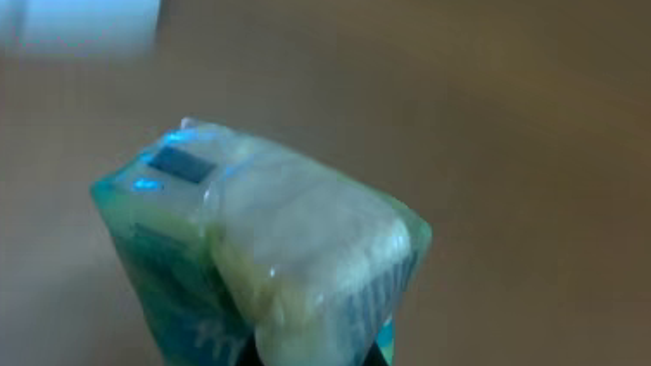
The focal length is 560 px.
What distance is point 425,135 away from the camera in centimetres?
38.9

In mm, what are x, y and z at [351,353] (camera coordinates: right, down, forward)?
(4, 23, 78)

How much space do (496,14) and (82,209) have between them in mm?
332

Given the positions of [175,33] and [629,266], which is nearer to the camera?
[175,33]

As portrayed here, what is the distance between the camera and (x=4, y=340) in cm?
27.8

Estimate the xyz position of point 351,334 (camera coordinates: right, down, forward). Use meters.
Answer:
(0.004, 0.021, 0.077)

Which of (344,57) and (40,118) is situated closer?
(40,118)

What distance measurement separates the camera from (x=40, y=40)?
313mm

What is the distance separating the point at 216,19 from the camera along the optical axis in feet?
1.160

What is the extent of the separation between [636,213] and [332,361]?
0.443 m

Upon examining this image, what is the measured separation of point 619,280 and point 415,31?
24.2cm

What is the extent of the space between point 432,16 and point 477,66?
51 mm

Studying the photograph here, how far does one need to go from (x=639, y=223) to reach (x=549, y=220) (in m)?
0.090

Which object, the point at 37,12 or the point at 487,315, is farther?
the point at 487,315

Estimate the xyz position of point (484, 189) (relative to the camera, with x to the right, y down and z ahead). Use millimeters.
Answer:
(113, 4, 397)

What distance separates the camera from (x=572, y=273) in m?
0.407

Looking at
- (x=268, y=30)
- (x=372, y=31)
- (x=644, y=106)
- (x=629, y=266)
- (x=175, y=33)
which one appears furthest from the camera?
(x=644, y=106)

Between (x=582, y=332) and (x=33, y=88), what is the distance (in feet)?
1.277

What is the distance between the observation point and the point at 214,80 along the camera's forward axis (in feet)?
1.131

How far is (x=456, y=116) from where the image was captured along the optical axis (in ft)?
1.319

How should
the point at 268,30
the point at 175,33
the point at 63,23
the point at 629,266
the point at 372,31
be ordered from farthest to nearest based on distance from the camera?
the point at 629,266 → the point at 372,31 → the point at 268,30 → the point at 175,33 → the point at 63,23

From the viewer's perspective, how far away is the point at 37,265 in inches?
11.41

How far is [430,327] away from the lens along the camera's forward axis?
0.359 m
